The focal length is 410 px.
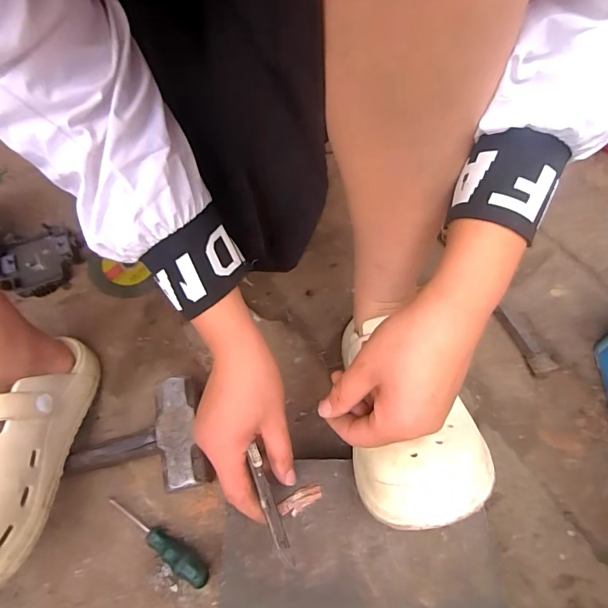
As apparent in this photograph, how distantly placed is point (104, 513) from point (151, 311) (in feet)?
0.731

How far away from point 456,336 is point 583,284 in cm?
38.5

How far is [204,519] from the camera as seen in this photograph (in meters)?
0.399

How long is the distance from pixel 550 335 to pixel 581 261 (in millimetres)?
134

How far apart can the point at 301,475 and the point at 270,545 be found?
59mm

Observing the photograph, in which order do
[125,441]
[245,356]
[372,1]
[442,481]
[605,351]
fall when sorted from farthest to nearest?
[605,351] → [125,441] → [245,356] → [442,481] → [372,1]

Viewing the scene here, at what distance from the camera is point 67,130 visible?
26.0 centimetres

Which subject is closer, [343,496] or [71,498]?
[343,496]

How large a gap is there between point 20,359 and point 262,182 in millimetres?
271

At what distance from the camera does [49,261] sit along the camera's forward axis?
535 mm

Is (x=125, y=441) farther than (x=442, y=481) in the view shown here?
Yes

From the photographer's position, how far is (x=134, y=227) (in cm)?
28.5

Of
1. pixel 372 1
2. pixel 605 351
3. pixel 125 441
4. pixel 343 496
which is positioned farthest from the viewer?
pixel 605 351

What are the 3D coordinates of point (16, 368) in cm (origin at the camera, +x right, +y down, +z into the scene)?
(-25.7, 5.7, 37.2)

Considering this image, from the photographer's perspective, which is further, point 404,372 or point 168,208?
point 168,208

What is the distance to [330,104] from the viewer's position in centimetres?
25.3

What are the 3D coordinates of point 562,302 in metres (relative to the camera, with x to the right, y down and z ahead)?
(0.321, -0.002, 0.513)

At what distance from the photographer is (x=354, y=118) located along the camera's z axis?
247 millimetres

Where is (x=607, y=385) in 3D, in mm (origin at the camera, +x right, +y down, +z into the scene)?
(332, 89, 452)

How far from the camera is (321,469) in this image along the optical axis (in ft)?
1.213

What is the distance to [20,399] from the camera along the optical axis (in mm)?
356

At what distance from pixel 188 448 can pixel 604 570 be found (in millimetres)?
403

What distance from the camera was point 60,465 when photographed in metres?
0.374
